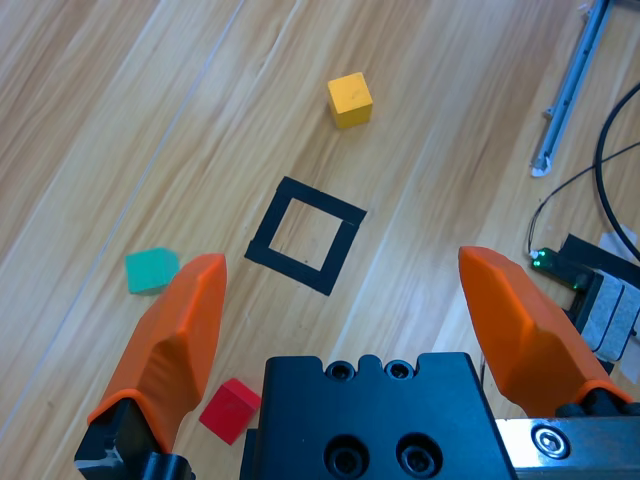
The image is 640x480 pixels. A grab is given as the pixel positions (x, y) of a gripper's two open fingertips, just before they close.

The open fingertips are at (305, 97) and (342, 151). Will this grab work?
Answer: No

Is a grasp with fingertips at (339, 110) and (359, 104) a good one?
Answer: No

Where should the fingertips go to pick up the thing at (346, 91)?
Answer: [[323, 115], [374, 99]]

